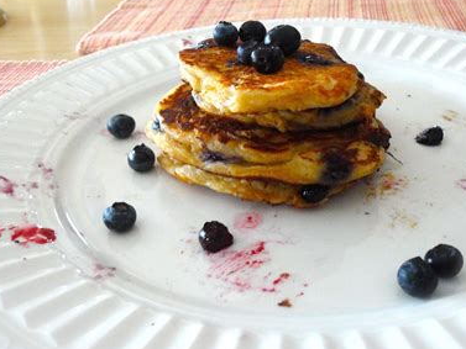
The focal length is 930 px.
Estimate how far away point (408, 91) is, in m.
0.42
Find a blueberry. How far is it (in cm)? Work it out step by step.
Pixel: (417, 278)
Edge pixels: (402, 264), (432, 291)
Span in pixels = √((432 − 402)² + (291 − 264)²) = 40 px
Actual span ≈ 1.3 cm
Depth = focal length × actual span / span in pixels = 930 × 1.3 / 40 = 30.2 cm
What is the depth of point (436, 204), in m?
0.34
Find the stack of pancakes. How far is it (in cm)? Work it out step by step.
Pixel: (271, 125)
Edge pixels: (155, 120), (387, 132)
Span in pixels = √((387 − 155)² + (132 − 120)²) = 232 px
Actual span ≈ 8.8 cm
Depth = focal length × actual span / span in pixels = 930 × 8.8 / 232 = 35.3 cm
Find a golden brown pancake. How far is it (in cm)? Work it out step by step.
Pixel: (266, 146)
Edge pixels: (147, 128), (382, 160)
Span in pixels = √((382 − 147)² + (160 − 128)²) = 237 px
Actual span ≈ 9.0 cm
Depth = focal length × actual span / span in pixels = 930 × 9.0 / 237 = 35.3 cm
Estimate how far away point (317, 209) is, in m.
0.35
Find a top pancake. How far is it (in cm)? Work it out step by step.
Pixel: (268, 88)
Edge pixels: (181, 77), (357, 83)
Span in pixels = √((357 − 181)² + (83 − 77)²) = 176 px
Actual span ≈ 6.7 cm
Depth = focal length × actual span / span in pixels = 930 × 6.7 / 176 = 35.4 cm
